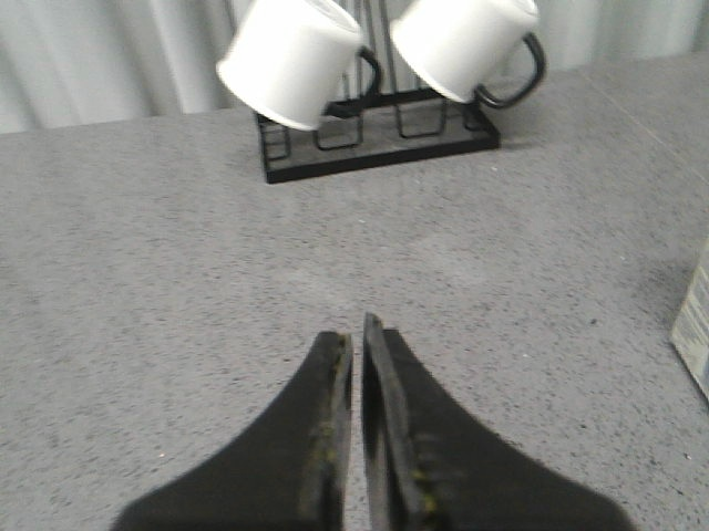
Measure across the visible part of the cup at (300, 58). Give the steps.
Actual span: about 12.7 cm
Edge pixels: (240, 25), (371, 99)
Span in the image = sqrt((371 - 240)^2 + (99 - 25)^2) = 150 px
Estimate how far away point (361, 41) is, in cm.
42.7
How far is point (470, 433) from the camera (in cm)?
7.5
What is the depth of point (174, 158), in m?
0.562
